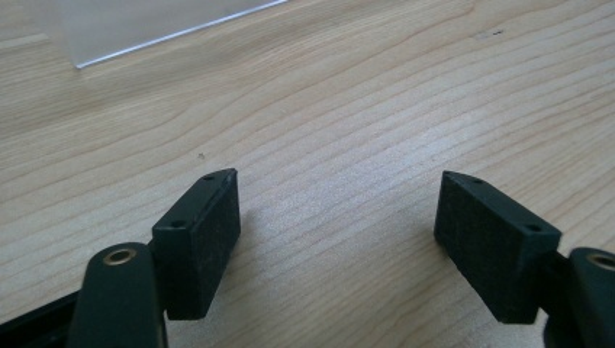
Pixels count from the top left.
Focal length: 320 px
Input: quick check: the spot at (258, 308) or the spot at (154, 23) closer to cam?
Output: I'd say the spot at (258, 308).
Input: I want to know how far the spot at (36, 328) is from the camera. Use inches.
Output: It's about 2.3 inches away.
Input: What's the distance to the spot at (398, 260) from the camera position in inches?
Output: The depth is 4.1 inches.
